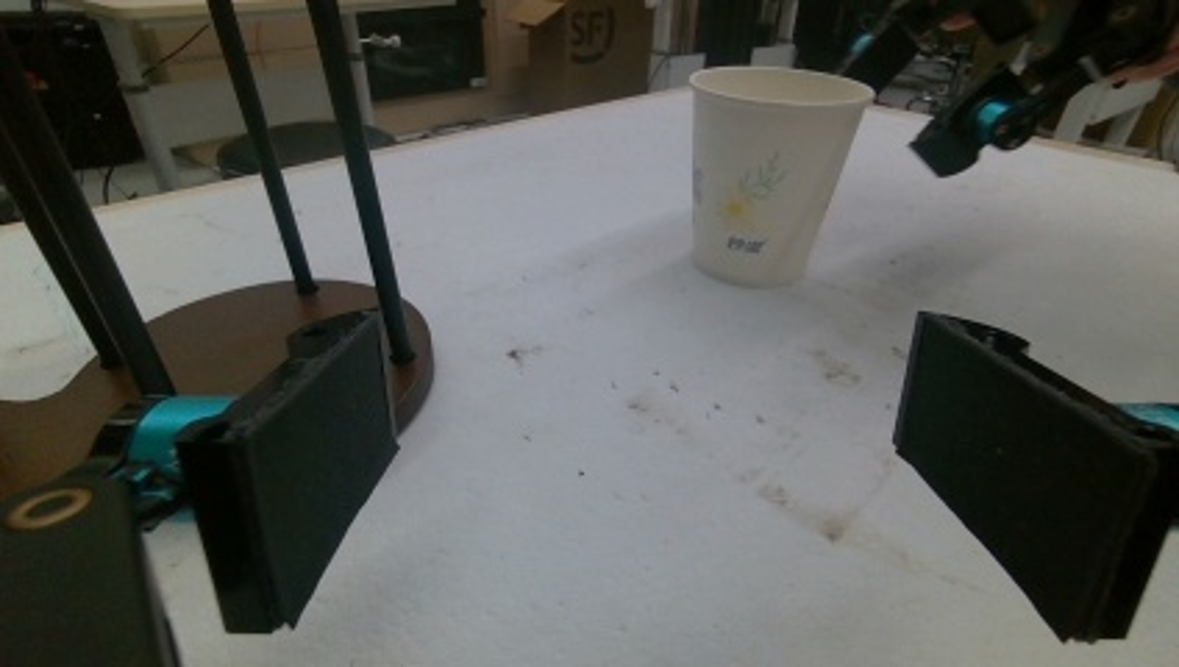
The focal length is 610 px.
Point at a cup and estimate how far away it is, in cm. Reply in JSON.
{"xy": [774, 123], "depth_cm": 22.6}
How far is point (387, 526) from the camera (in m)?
0.155
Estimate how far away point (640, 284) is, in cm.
26.8
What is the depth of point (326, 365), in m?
0.079
